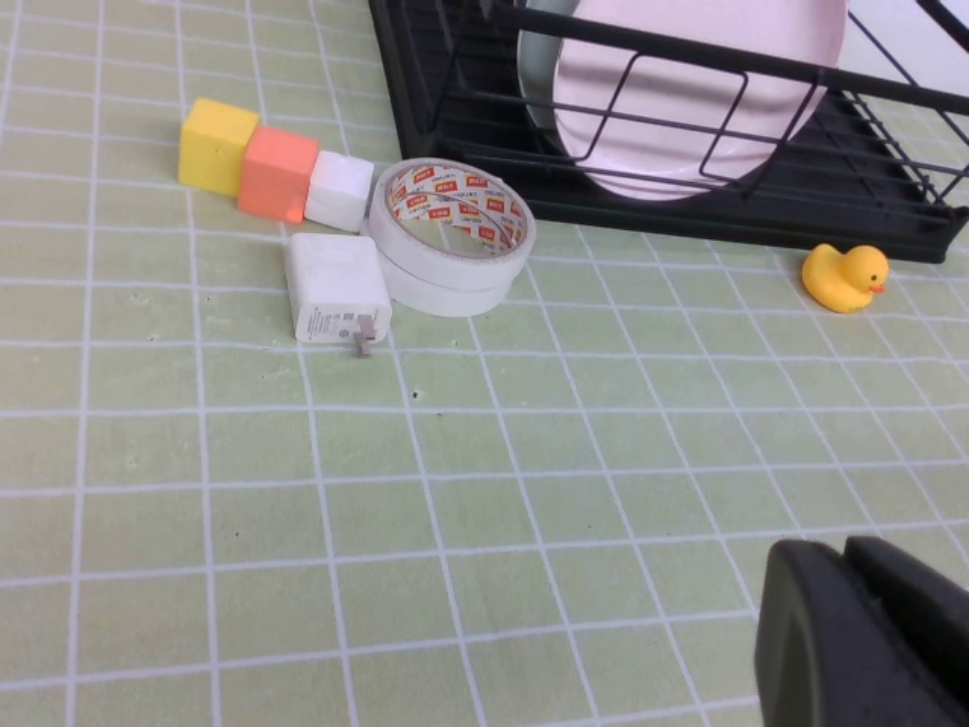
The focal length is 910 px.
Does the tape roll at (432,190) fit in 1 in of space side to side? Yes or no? no
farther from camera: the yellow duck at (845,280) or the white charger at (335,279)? the yellow duck
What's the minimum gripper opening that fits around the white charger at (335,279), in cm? 4.7 cm
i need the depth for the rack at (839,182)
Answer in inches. 27.2 in
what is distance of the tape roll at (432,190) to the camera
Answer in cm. 53.7 cm
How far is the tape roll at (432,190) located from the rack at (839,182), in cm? 33.6 cm
